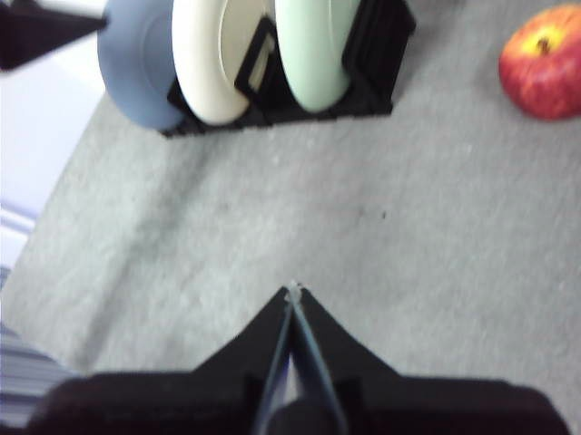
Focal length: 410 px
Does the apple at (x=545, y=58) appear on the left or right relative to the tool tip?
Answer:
Right.
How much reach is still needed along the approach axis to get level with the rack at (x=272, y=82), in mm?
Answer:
Approx. 441mm.
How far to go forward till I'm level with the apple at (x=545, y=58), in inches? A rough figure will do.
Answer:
Approx. 7in.
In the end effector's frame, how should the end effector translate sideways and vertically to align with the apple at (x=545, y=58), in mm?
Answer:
167mm right, 72mm up.
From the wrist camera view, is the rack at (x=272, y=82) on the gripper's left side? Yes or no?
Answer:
Yes.
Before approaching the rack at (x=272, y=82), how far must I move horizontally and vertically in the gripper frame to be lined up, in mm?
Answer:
31mm left, 43mm up.
